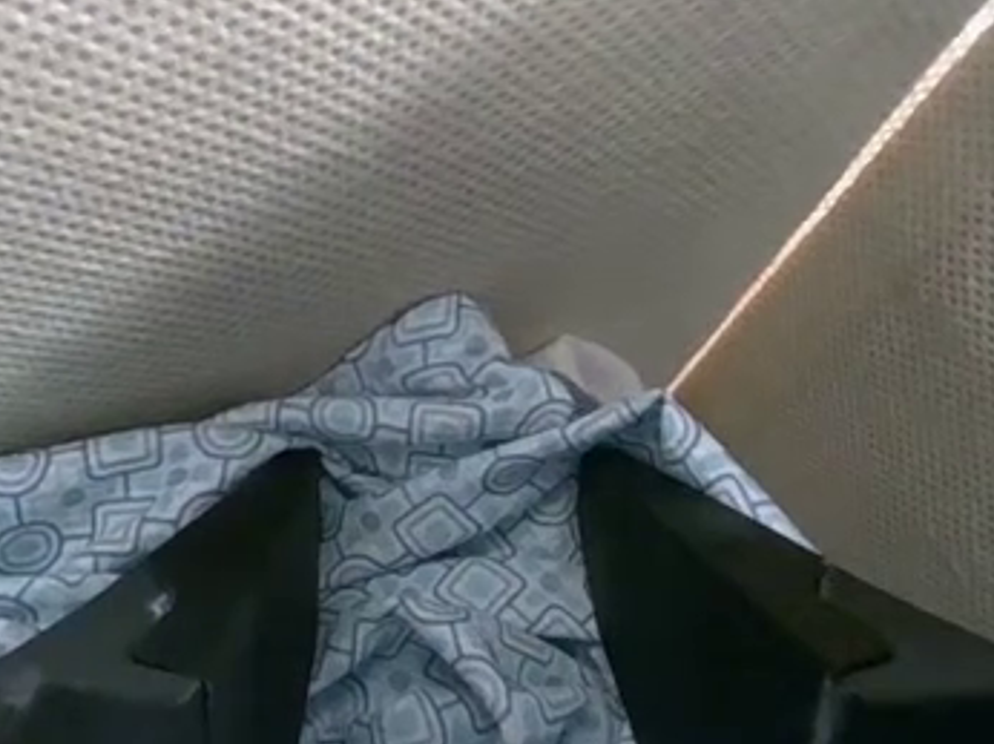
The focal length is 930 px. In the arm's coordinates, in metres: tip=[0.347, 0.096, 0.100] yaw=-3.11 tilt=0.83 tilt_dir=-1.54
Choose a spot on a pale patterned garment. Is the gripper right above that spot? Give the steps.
Pale patterned garment: at (420, 498)
Where the gripper would land: (458, 485)
Gap right in the image: about -0.004 m
Gap up in the image: about -0.003 m
Image right, in the arm's axes = (cos(yaw), sin(yaw)) = (cos(-3.11), sin(-3.11)) = (-1.000, -0.032)
Image up, in the arm's axes = (-sin(yaw), cos(yaw)) = (0.032, -1.000)
Move = gap right * image right + gap up * image up = -0.004 * (-1.000, -0.032) + (-0.003) * (0.032, -1.000) = (0.004, 0.003) m
Goal = tip + move = (0.347, 0.096) + (0.004, 0.003) = (0.351, 0.099) m
Length of the move = sqrt(0.004^2 + 0.003^2) = 0.005 m
Lined up (within 0.02 m)? 0.005 < 0.02, so yes
